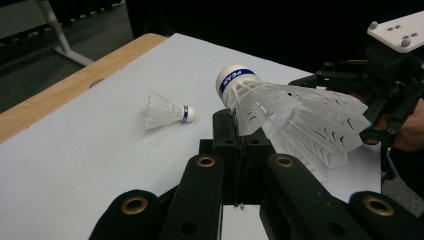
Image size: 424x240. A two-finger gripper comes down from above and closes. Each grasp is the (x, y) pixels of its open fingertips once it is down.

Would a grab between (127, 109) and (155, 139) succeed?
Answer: No

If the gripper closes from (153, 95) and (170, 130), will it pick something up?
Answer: Yes

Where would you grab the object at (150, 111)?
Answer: [[141, 101], [163, 131]]

